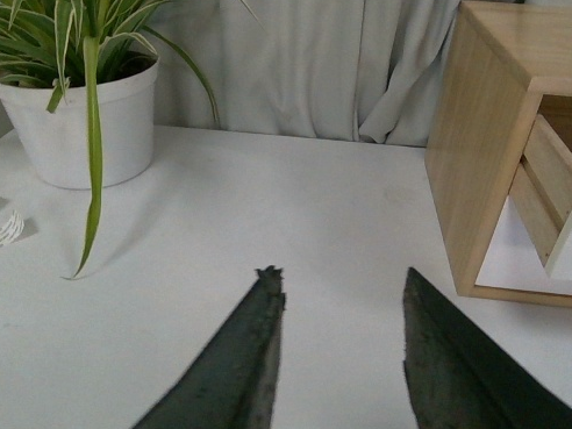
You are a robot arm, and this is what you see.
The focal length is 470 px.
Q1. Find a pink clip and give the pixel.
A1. Not in the image.

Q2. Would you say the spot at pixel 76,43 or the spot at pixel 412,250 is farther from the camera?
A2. spot at pixel 412,250

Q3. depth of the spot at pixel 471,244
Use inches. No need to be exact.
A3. 15

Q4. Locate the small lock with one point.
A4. Not in this picture.

